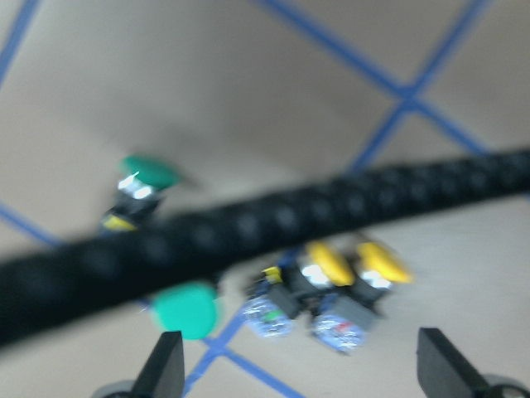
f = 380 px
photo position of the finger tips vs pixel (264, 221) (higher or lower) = lower
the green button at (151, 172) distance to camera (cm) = 24.1
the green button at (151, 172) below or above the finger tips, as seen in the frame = above
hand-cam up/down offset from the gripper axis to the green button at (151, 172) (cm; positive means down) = -6.6
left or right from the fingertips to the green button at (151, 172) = left
